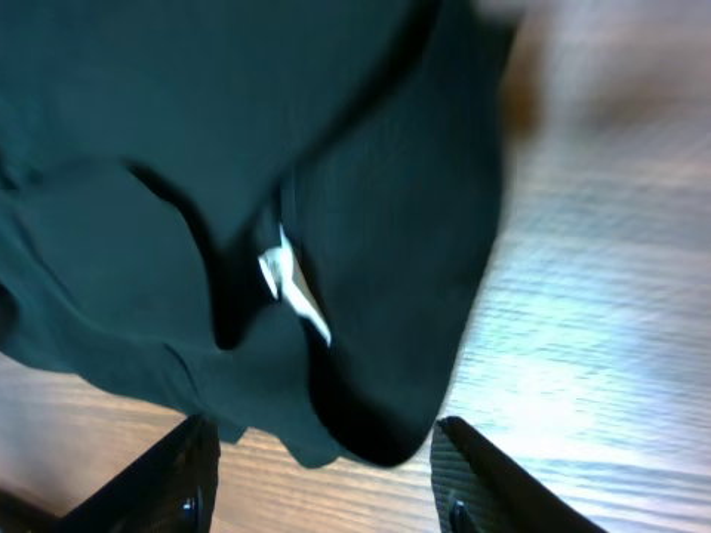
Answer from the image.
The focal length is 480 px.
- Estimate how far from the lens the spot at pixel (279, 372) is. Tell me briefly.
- I'd estimate 6.5 inches.
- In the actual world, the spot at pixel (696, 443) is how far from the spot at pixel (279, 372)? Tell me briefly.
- That's roughly 5.2 inches.
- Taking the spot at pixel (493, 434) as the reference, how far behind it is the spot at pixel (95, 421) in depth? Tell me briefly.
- About 4.6 inches further away.
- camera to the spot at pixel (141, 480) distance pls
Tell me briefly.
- 2.5 inches or so.
